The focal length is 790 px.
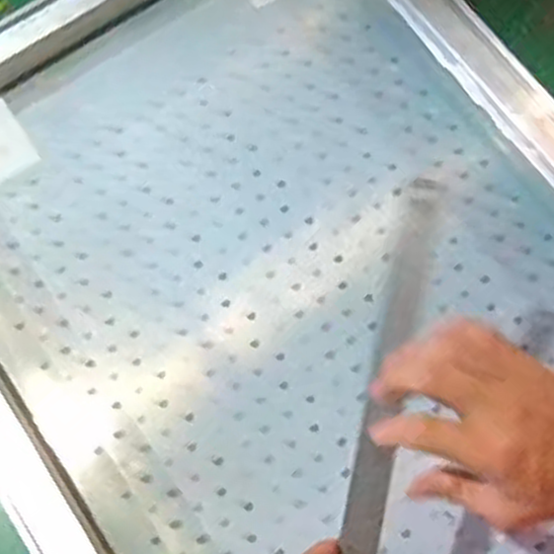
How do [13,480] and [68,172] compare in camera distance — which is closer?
[13,480]

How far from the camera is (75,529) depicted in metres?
0.578

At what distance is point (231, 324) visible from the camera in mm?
647

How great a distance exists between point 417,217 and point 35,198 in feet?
1.069

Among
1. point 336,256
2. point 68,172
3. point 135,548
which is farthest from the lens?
point 68,172

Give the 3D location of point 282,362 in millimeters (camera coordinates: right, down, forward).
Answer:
(6, 70, 628)

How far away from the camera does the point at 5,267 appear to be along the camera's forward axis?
2.293 feet

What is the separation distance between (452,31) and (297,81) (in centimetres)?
13.9

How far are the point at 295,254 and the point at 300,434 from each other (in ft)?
0.498

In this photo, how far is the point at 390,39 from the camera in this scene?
0.733 m

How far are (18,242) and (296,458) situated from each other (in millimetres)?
304

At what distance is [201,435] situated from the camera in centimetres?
61.4

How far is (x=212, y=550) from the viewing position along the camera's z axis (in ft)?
1.890

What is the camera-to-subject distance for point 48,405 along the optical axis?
0.638 m

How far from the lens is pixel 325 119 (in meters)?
0.708

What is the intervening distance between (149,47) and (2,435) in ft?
1.187

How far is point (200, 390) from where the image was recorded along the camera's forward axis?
2.061 ft

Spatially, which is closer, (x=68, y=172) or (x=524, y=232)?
(x=524, y=232)

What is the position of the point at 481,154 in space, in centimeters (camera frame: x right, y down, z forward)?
(17.4, -10.1, 67.3)

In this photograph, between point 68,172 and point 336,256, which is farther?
point 68,172

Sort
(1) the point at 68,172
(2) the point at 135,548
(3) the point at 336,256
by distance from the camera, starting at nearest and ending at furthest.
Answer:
1. (2) the point at 135,548
2. (3) the point at 336,256
3. (1) the point at 68,172

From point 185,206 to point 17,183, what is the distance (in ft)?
0.489

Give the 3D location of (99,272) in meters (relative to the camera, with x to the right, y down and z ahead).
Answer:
(-0.145, 0.000, 0.683)
